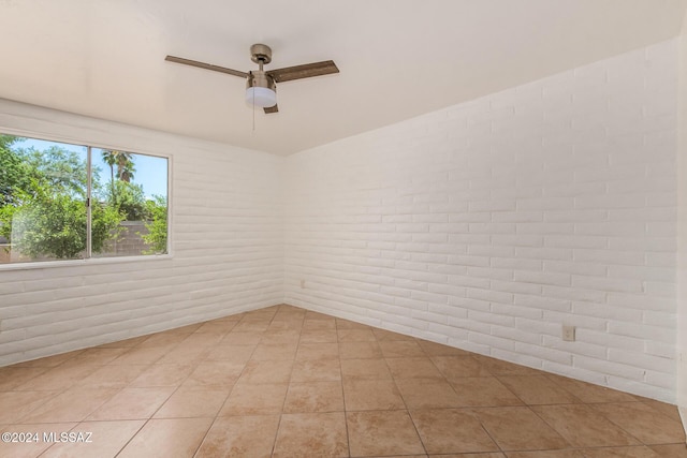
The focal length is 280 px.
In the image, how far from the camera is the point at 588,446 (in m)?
1.52

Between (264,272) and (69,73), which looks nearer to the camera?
(69,73)

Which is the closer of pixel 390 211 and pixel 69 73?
pixel 69 73

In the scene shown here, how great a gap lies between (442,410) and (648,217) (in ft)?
6.25

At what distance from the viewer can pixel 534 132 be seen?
2.33 metres

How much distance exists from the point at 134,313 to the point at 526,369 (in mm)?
3919

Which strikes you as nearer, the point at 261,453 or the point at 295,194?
the point at 261,453

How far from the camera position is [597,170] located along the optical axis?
6.79 feet

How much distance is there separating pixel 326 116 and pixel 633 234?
2706 millimetres

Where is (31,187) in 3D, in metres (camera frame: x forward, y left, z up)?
(2.61, 2.91, 0.39)

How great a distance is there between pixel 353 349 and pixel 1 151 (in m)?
3.67

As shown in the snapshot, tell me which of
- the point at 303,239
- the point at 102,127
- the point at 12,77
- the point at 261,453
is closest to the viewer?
the point at 261,453

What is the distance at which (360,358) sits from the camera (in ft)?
8.45

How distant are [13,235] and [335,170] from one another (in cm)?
327

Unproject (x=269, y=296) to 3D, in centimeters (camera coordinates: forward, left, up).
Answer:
(432, 113, -104)

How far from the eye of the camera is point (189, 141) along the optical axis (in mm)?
3566

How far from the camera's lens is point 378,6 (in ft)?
4.91

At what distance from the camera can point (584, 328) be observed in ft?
6.89

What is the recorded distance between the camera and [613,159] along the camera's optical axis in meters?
2.02

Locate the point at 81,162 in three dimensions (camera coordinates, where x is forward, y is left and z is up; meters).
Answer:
(2.89, 2.71, 0.69)

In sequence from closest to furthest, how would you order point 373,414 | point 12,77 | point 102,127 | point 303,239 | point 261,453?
point 261,453 → point 373,414 → point 12,77 → point 102,127 → point 303,239

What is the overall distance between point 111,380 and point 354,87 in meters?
3.06

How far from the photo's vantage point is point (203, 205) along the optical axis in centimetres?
367
